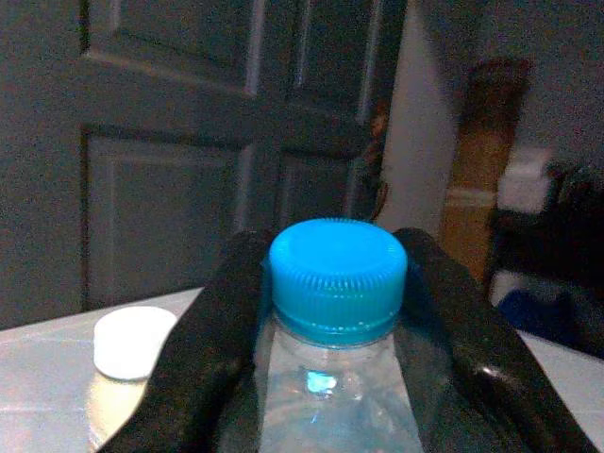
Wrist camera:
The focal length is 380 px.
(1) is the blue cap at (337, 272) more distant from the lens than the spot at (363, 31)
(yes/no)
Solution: No.
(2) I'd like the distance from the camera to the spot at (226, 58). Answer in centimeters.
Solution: ~54.2 cm.
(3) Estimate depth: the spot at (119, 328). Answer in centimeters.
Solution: ~18.1 cm.
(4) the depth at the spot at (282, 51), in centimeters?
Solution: ~61.4 cm.
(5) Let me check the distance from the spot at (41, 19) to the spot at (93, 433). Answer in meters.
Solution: ~0.387 m.
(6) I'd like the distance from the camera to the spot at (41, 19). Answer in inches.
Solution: ~14.8 in.
